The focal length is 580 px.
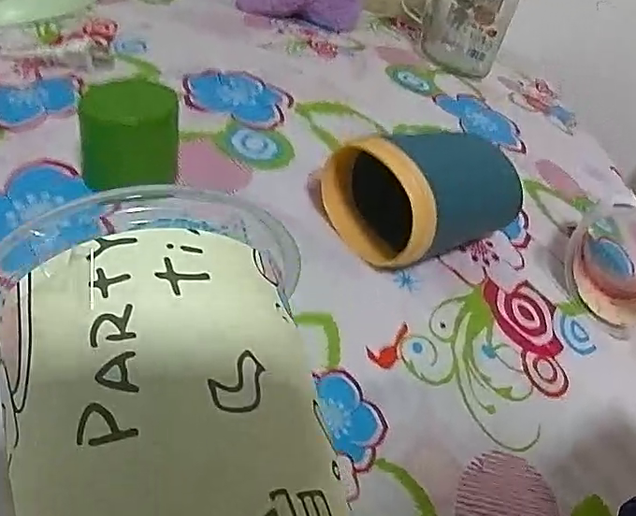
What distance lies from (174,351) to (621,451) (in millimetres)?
261

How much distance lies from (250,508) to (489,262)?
271 millimetres

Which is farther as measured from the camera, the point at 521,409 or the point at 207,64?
the point at 207,64

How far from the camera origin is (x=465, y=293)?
30.6cm

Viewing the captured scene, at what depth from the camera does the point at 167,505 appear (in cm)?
8.9

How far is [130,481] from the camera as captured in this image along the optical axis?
90mm

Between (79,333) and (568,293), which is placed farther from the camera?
(568,293)

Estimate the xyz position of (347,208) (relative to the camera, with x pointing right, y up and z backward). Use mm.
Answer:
(16, 27, -311)

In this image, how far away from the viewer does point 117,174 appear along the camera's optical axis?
0.273 metres

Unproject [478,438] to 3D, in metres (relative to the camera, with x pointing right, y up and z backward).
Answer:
(0.073, -0.074, -0.239)

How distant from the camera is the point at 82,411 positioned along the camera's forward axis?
9.6 cm

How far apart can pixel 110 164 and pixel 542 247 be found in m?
0.271

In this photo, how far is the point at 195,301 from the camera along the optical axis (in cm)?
11.5

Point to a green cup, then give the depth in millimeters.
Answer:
(127, 130), 258 millimeters

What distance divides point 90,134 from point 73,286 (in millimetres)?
174

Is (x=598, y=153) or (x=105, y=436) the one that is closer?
(x=105, y=436)

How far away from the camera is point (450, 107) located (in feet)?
1.604

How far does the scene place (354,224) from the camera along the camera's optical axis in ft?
1.013
